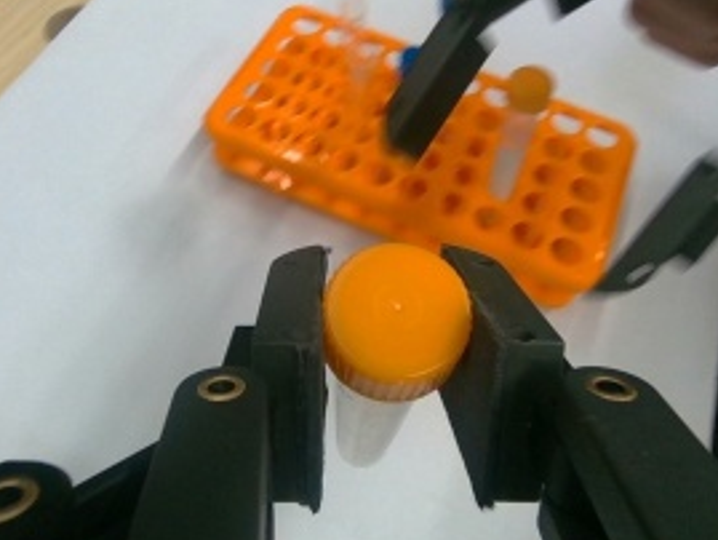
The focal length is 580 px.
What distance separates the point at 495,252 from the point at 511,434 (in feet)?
0.81

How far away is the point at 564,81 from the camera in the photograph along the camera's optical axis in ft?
1.44

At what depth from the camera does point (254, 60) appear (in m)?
0.36

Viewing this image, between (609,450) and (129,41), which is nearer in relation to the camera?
(609,450)

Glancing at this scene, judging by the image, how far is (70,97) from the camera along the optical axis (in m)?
0.40

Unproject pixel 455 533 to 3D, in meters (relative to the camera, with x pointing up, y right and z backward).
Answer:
(-0.133, 0.048, -0.298)

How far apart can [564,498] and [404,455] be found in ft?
0.82

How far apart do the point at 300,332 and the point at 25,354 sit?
0.985 ft

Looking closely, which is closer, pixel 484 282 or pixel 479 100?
pixel 484 282

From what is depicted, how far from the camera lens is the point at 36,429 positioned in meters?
0.30

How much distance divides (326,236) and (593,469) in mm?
309

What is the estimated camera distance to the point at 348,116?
0.35m

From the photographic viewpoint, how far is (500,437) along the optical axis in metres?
0.08

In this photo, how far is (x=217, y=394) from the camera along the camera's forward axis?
0.07 m

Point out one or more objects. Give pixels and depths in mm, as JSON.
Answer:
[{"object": "capped tube", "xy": [396, 338], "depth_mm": 83}]

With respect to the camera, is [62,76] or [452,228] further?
[62,76]

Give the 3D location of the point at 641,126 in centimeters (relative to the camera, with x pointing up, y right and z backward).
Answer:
(10.4, 20.5, -42.7)

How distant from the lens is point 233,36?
0.43m
